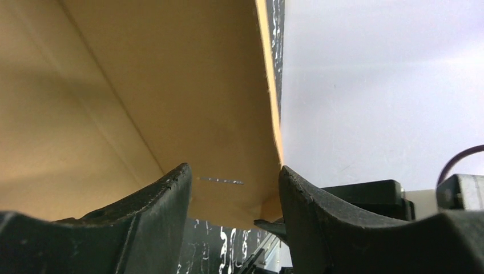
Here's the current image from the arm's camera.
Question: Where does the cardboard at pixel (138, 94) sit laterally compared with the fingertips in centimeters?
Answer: 7.8 cm left.

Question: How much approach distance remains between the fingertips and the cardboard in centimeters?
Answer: 7.3 cm.

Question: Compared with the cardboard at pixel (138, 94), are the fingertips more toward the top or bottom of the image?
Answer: Bottom.

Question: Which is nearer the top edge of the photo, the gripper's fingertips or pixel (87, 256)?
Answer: The gripper's fingertips.

